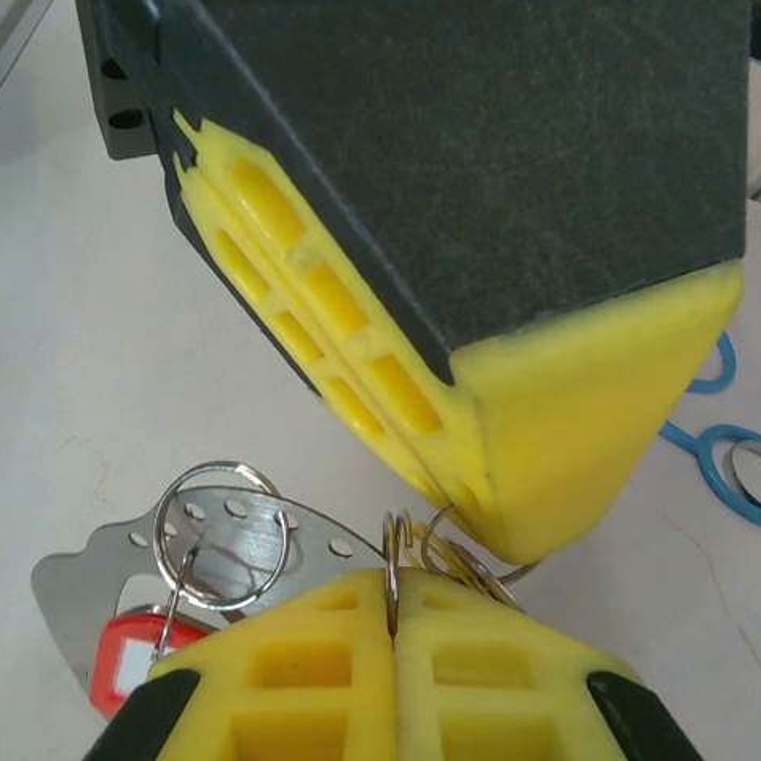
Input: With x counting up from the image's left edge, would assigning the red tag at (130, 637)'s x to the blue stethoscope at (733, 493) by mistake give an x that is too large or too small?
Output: Too small
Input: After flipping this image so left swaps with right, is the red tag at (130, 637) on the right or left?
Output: Right
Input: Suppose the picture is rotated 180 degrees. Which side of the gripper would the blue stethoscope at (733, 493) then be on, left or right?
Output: Left
